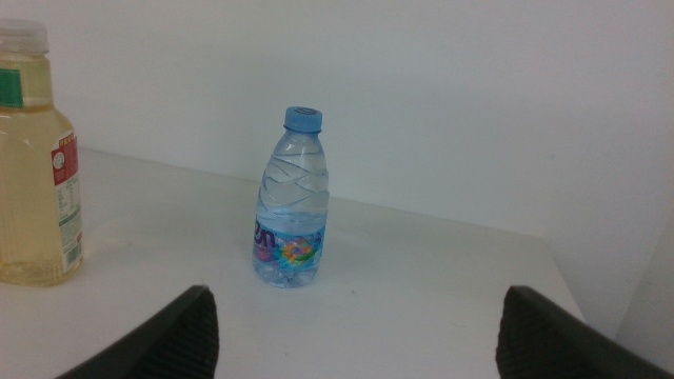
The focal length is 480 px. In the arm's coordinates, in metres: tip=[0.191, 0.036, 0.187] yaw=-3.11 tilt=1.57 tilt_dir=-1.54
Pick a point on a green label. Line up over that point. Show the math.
Green label: at (11, 75)
Where the gripper would land: below the image
Offset right in the image ≈ -0.237 m
Offset up in the image ≈ 0.242 m
Image right, in the arm's axes = (cos(yaw), sin(yaw)) = (cos(-3.11), sin(-3.11)) = (-1.000, -0.032)
Image up, in the arm's axes = (-sin(yaw), cos(yaw)) = (0.032, -1.000)
Move = offset right × image right + offset up × image up = -0.237 × (-1.000, -0.032) + 0.242 × (0.032, -1.000) = (0.245, -0.234) m
Goal = tip + move = (0.191, 0.036) + (0.245, -0.234) = (0.436, -0.198) m
Distance to move = √(0.245² + (-0.234)²) = 0.339 m
Lined up to begin with (within 0.02 m)? 0.339 ≥ 0.02, so no
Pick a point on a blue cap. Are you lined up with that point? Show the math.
Blue cap: at (302, 117)
Where the gripper would land: below the image
Offset right in the image ≈ -0.033 m
Offset up in the image ≈ 0.302 m
Image right, in the arm's axes = (cos(yaw), sin(yaw)) = (cos(-3.11), sin(-3.11)) = (-1.000, -0.032)
Image up, in the arm's axes = (-sin(yaw), cos(yaw)) = (0.032, -1.000)
Move = offset right × image right + offset up × image up = -0.033 × (-1.000, -0.032) + 0.302 × (0.032, -1.000) = (0.043, -0.301) m
Goal = tip + move = (0.191, 0.036) + (0.043, -0.301) = (0.234, -0.265) m
Distance to move = √(0.043² + (-0.301)²) = 0.304 m
Lined up (within 0.02 m)? 0.304 ≥ 0.02, so no
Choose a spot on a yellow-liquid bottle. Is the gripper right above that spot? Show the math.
Yellow-liquid bottle: at (40, 216)
Where the gripper would land: below the image
Offset right in the image ≈ -0.226 m
Offset up in the image ≈ 0.247 m
Image right, in the arm's axes = (cos(yaw), sin(yaw)) = (cos(-3.11), sin(-3.11)) = (-1.000, -0.032)
Image up, in the arm's axes = (-sin(yaw), cos(yaw)) = (0.032, -1.000)
Move = offset right × image right + offset up × image up = -0.226 × (-1.000, -0.032) + 0.247 × (0.032, -1.000) = (0.234, -0.240) m
Goal = tip + move = (0.191, 0.036) + (0.234, -0.240) = (0.425, -0.204) m
Distance to move = √(0.234² + (-0.240)²) = 0.335 m
Lined up (within 0.02 m)? 0.335 ≥ 0.02, so no
